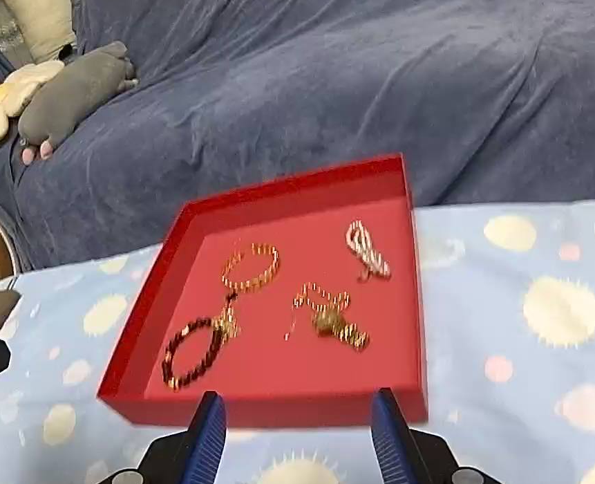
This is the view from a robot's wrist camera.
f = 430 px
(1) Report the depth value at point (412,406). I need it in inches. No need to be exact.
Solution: Approx. 9 inches.
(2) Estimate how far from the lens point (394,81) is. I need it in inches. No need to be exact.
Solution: Approx. 28 inches.
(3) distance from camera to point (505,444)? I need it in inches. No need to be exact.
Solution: Approx. 8 inches.
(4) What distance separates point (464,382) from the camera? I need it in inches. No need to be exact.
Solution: Approx. 10 inches.
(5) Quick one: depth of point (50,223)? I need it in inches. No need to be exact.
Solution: Approx. 43 inches.
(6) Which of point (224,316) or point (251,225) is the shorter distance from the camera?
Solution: Point (224,316).
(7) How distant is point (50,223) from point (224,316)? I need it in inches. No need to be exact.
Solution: Approx. 39 inches.
